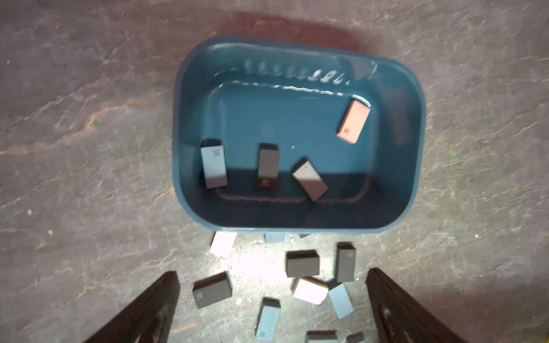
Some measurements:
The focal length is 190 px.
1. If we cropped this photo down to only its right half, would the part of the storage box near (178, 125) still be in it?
no
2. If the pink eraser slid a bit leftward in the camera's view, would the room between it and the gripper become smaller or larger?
smaller
